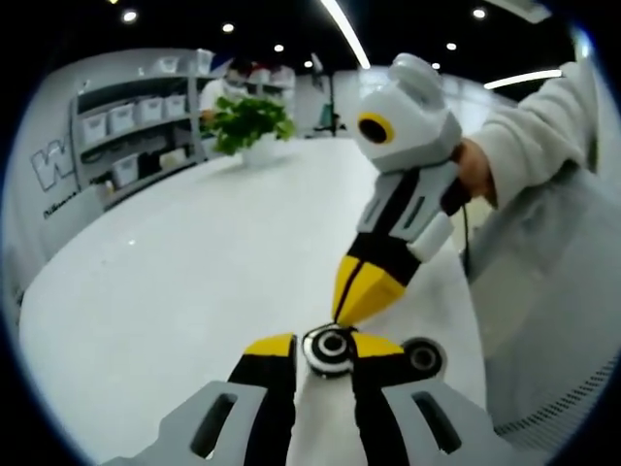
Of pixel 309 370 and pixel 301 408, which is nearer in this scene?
pixel 301 408

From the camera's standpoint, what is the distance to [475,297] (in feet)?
0.61

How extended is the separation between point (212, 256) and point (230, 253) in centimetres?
2.8

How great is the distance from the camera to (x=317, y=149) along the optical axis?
1045 mm

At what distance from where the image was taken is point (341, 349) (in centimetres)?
12.9

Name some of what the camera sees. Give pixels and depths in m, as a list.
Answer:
- wheel (330, 350): 0.129 m

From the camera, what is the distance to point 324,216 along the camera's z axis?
0.35 metres

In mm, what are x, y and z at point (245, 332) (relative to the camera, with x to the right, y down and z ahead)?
(-66, 84, 163)

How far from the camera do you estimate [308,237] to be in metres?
0.29

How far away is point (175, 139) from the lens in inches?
80.14

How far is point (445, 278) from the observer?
205 mm

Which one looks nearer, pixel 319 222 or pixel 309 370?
pixel 309 370

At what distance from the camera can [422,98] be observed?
0.333 feet

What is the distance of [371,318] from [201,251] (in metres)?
0.25

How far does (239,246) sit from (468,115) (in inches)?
220.48

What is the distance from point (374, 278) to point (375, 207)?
0.223ft

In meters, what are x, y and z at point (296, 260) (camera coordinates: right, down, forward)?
(-0.027, 0.027, 0.250)

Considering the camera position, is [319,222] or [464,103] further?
[464,103]
